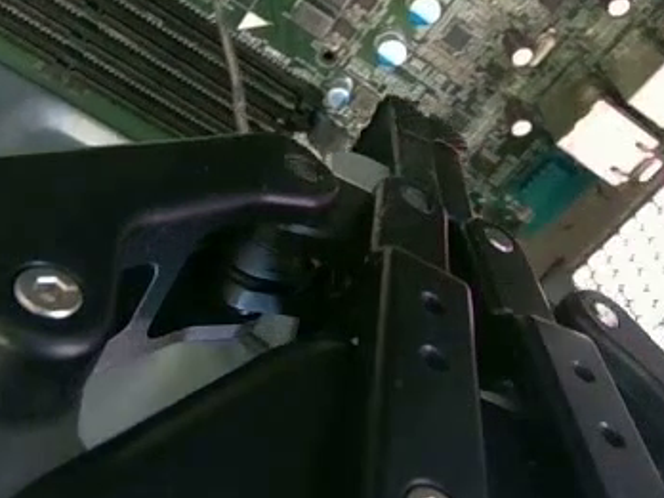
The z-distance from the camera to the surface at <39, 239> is 7.7 cm.
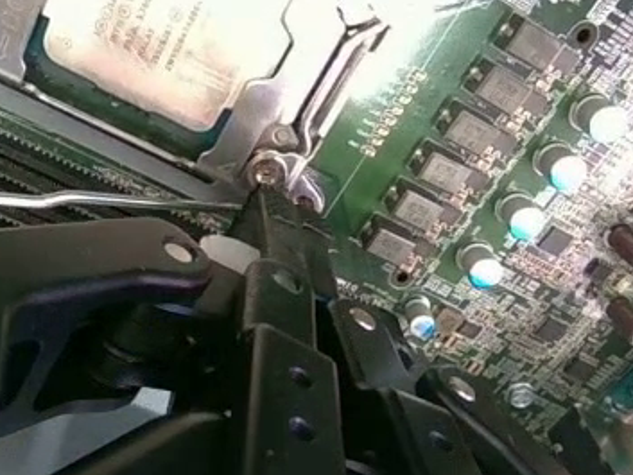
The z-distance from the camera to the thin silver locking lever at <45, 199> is 15.4 cm.
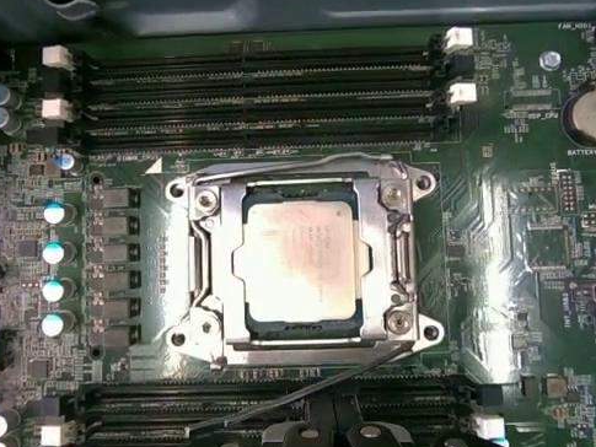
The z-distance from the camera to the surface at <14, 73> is 19.4 cm.
